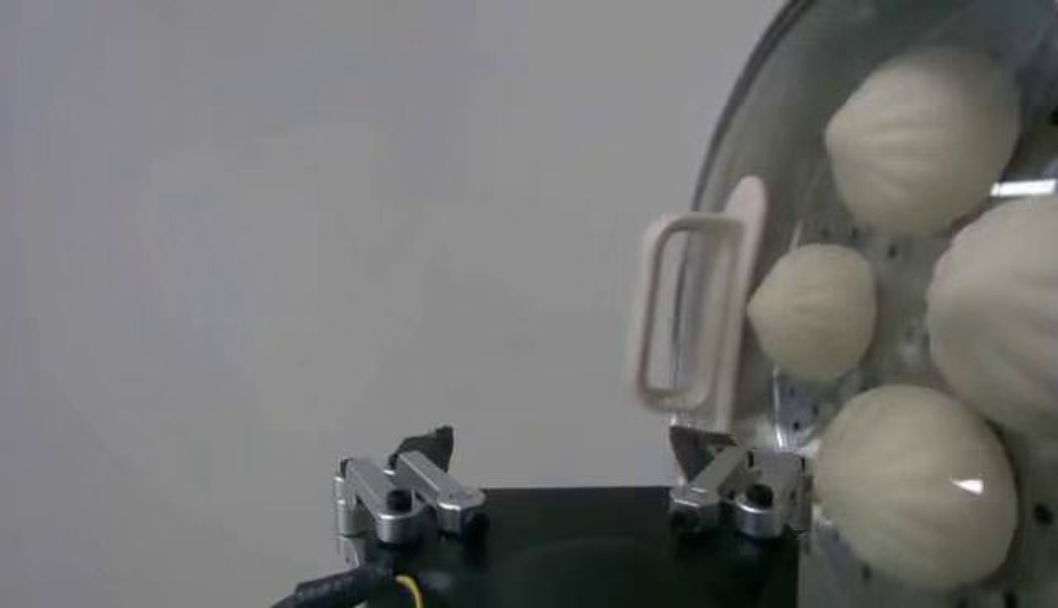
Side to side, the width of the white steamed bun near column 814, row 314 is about 61mm.
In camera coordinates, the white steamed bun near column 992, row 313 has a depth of 159mm.
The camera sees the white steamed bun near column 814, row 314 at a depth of 275mm.
